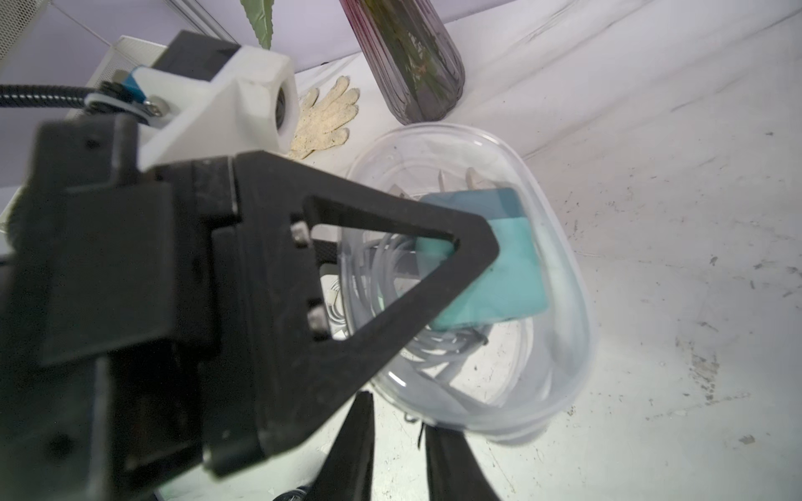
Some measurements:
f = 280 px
(1) How far is it, along the gripper's heading, from the fingertips to the teal plug adapter located at (508, 268)?
(a) 3.9 cm
(b) 6.8 cm
(c) 12.1 cm
(d) 2.2 cm
Solution: (d) 2.2 cm
(2) how much sideways and how much vertical for the gripper to target the teal plug adapter located at (508, 268)
(a) right 3.8 cm, then down 3.7 cm
(b) right 3.8 cm, then up 3.7 cm
(c) left 3.8 cm, then down 3.7 cm
(d) left 3.8 cm, then up 3.7 cm
Solution: (b) right 3.8 cm, then up 3.7 cm
